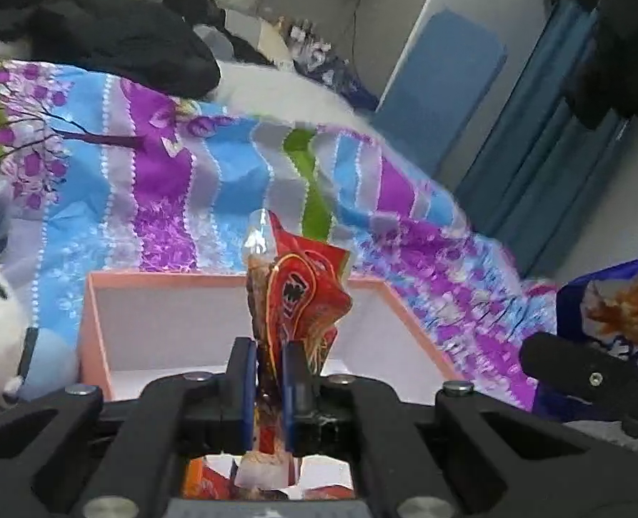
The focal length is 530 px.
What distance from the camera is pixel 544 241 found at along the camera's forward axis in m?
2.271

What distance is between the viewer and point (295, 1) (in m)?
1.968

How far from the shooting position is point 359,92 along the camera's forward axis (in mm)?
1953

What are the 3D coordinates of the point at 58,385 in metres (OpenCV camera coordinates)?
(-0.204, 0.103, 0.381)

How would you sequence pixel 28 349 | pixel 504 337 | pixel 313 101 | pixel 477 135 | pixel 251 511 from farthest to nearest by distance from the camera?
pixel 477 135 → pixel 313 101 → pixel 504 337 → pixel 28 349 → pixel 251 511

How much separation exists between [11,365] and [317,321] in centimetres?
30.4

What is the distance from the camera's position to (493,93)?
225.6 cm

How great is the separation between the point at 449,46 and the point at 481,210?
989 mm

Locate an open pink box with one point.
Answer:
(100,330)

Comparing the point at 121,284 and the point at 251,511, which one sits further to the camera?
the point at 121,284

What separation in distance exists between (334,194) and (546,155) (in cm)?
175.8

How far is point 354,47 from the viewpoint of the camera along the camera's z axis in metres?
2.070

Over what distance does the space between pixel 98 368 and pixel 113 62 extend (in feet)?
1.826

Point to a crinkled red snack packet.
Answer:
[298, 291]

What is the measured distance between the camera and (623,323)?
175 millimetres

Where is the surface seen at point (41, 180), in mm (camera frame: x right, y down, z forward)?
(-321, -89, 557)

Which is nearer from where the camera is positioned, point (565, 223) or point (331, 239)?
point (331, 239)

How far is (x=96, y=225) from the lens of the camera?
0.600m

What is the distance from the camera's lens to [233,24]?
1.524 meters
